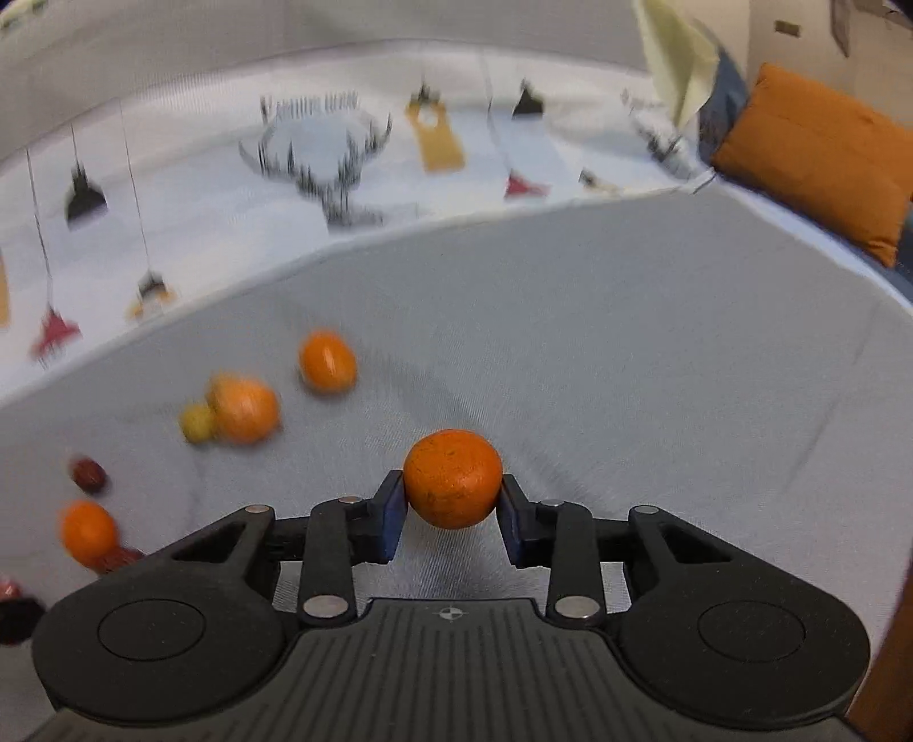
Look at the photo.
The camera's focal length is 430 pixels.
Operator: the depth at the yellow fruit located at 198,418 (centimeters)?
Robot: It's about 22.3 cm away.
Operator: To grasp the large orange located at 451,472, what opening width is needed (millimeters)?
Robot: About 30 mm.
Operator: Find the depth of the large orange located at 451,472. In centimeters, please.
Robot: The large orange located at 451,472 sits about 12.5 cm away.
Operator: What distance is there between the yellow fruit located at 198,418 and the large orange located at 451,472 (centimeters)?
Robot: It comes to 18.1 cm.
